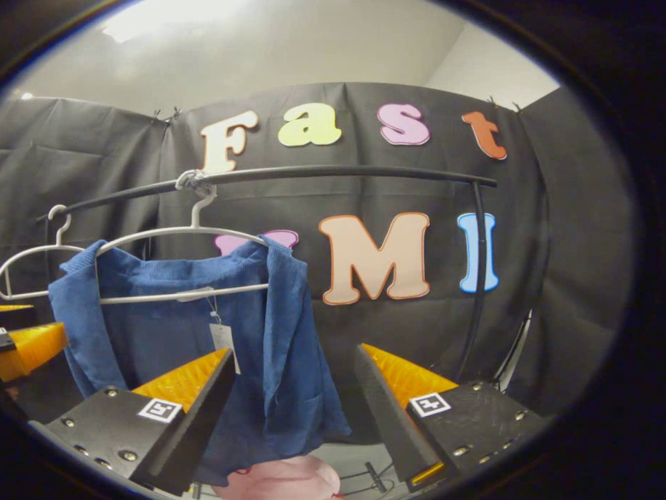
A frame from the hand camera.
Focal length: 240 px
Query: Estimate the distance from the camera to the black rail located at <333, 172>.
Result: 30.9 cm
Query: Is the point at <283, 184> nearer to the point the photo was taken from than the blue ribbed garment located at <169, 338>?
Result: No
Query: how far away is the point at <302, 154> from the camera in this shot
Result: 76.0 cm
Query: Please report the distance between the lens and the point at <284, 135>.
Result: 77.0 cm
